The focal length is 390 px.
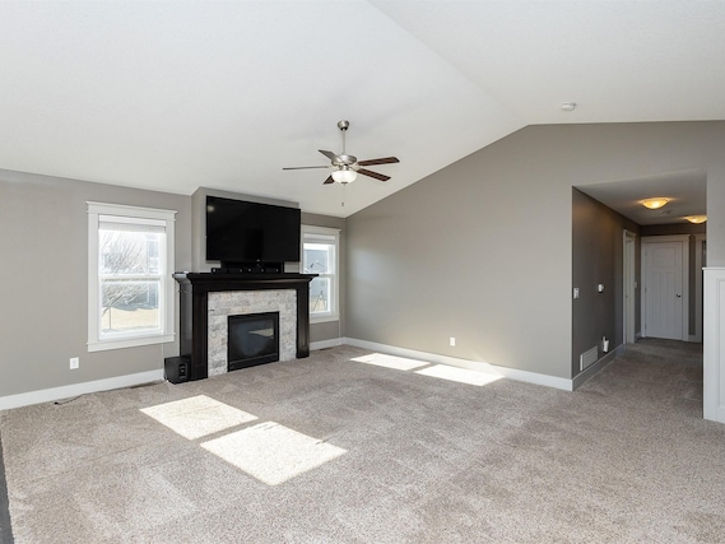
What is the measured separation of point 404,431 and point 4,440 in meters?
3.32

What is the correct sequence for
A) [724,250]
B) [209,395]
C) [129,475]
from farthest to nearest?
[209,395] > [724,250] > [129,475]

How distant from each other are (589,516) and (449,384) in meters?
2.60

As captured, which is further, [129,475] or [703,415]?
[703,415]

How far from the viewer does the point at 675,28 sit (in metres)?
2.18

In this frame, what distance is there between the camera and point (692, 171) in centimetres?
375

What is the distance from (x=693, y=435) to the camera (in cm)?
321

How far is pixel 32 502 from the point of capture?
2.41 m

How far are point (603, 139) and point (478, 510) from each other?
159 inches

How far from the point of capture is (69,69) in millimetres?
2965

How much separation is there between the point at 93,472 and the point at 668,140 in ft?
18.9

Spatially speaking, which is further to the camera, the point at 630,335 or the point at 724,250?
the point at 630,335

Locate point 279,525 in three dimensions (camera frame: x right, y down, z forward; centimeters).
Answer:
(-45, 139, 215)

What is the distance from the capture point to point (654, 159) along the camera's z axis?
3914mm

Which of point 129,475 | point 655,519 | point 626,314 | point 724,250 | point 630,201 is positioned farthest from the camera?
point 626,314

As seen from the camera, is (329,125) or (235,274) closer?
(329,125)

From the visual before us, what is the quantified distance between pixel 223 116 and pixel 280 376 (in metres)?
3.22

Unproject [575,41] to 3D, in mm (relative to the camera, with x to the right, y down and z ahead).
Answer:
(1440, -1558, 2573)

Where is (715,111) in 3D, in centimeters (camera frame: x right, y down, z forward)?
(311, -142, 331)

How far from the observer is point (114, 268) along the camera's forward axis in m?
4.84

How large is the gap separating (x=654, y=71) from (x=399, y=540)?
11.5ft

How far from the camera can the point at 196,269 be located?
5.32m

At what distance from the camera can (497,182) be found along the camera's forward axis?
5099 mm
